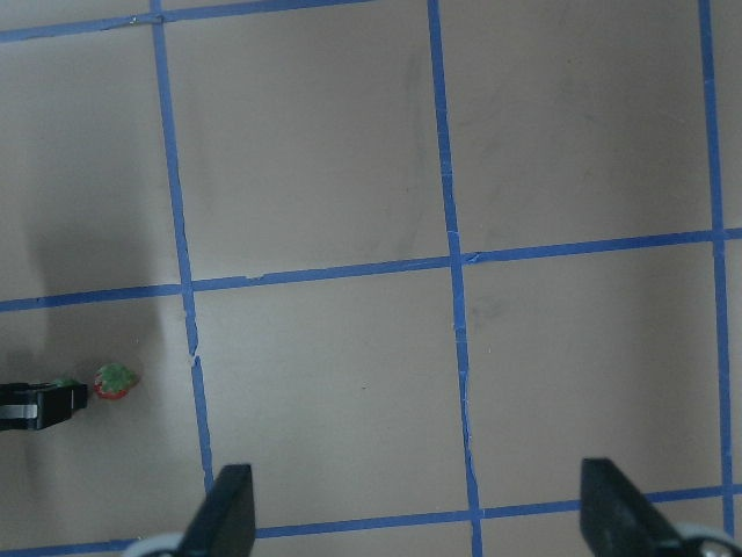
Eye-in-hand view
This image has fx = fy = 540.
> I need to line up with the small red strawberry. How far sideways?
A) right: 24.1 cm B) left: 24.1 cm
B
